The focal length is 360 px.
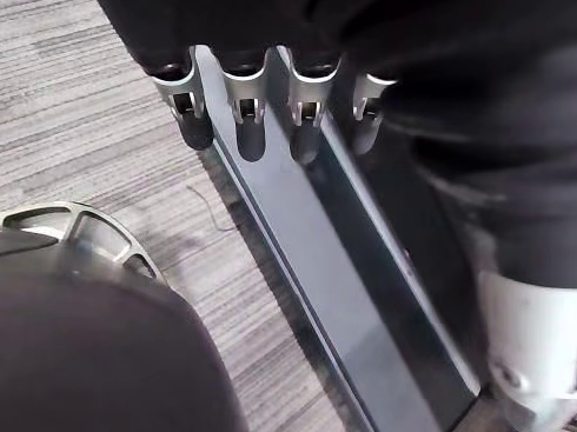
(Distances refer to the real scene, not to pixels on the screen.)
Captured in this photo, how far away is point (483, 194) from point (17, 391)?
13.8cm

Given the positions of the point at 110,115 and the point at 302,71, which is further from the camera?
the point at 110,115

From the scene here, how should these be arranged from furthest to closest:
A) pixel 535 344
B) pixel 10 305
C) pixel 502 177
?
pixel 10 305
pixel 535 344
pixel 502 177

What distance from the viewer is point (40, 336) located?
130 millimetres

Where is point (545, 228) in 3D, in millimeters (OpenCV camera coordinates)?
(49, 3, 67)

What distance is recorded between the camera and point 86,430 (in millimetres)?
106

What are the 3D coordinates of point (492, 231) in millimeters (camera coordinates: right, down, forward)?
(42, 3, 74)

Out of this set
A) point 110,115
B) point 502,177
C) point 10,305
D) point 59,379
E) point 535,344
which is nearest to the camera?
point 502,177

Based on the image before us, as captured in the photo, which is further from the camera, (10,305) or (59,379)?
(10,305)

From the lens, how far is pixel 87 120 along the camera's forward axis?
57.3 centimetres

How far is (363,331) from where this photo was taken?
0.57 m

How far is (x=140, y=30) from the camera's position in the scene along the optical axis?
8.5cm

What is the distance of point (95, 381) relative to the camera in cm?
12.2

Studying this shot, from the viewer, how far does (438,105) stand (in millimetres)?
65

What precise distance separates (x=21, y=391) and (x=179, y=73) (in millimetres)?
109

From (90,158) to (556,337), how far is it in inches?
24.38

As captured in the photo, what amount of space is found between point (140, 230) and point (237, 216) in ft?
0.54

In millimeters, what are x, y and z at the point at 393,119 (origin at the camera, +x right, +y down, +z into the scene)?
(22, -20, 77)

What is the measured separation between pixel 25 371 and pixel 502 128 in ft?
0.48

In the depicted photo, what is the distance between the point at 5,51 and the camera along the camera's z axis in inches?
21.44

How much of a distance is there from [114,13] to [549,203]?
95 mm

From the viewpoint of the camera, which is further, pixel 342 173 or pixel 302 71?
pixel 342 173

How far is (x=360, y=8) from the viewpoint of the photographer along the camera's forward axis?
0.202 ft
